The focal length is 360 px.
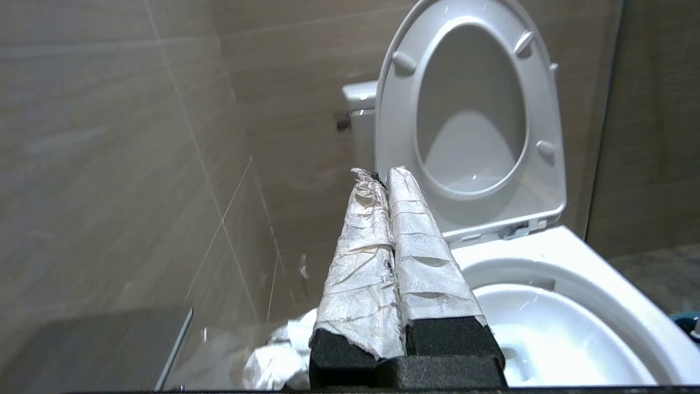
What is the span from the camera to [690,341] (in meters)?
0.492

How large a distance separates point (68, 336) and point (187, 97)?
0.429 metres

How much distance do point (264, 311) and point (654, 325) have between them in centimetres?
74.6

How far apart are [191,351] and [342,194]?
0.675 meters

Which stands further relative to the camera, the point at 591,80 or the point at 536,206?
the point at 591,80

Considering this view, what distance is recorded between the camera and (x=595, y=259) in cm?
66.3

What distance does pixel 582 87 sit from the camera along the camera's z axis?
3.197 feet

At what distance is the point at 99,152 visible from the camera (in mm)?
347

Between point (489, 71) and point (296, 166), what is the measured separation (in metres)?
0.563

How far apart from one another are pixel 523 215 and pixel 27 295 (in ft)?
2.523

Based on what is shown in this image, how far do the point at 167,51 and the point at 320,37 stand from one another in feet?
1.375

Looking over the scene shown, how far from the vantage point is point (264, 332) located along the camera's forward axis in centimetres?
82.4

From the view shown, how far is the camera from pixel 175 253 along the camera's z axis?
0.468 metres

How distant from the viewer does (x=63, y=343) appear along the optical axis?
0.878ft

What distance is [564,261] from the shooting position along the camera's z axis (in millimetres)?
673

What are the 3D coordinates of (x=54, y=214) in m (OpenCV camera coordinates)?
(-0.235, 0.011, 0.282)

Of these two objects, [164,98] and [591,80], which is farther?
[591,80]

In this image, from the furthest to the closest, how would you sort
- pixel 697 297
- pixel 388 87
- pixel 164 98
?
pixel 697 297 > pixel 388 87 > pixel 164 98

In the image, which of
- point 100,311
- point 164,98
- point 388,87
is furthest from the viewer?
point 388,87

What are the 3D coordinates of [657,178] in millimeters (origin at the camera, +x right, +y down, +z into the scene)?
(956, -71, 1086)

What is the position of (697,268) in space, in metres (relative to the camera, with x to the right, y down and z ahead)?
(1.083, 0.211, 1.089)

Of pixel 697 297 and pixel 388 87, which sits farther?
pixel 697 297

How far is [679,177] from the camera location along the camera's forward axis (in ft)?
3.604
